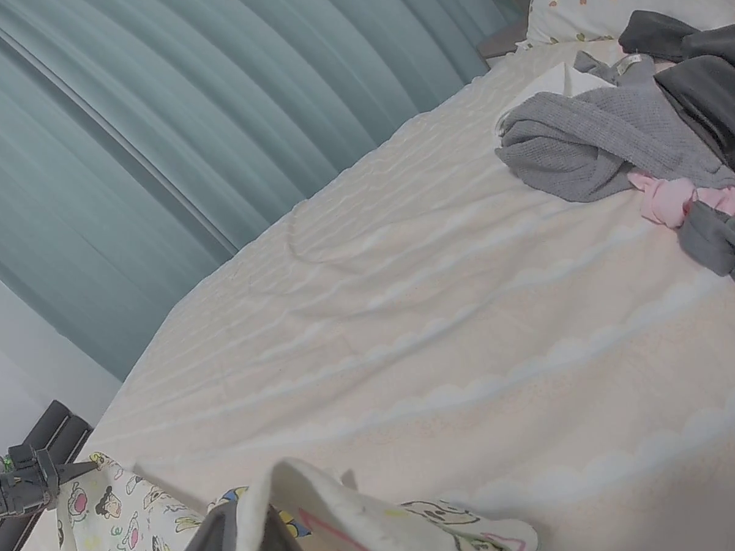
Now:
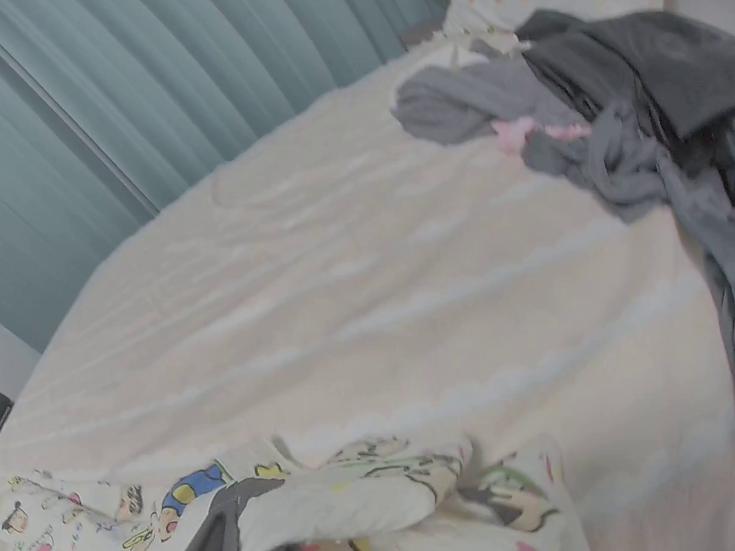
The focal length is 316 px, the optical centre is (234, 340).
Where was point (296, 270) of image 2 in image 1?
[382, 380]
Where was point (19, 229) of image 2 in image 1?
[100, 263]
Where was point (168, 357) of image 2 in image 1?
[226, 456]
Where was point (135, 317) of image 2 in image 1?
[200, 384]
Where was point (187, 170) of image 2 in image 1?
[266, 208]
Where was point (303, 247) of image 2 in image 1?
[393, 344]
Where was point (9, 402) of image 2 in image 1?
[87, 425]
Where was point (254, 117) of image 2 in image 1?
[332, 149]
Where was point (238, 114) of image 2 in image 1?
[315, 147]
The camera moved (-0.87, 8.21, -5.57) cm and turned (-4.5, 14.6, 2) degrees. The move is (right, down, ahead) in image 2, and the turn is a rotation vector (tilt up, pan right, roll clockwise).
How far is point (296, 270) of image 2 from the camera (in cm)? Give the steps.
Same point in image 1: (382, 380)
Lens distortion: too large to triangulate
Depth by eye: about 32.4 cm
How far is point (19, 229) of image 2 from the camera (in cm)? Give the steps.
Same point in image 1: (100, 263)
Lens distortion: too large to triangulate
Depth by eye: about 154.7 cm
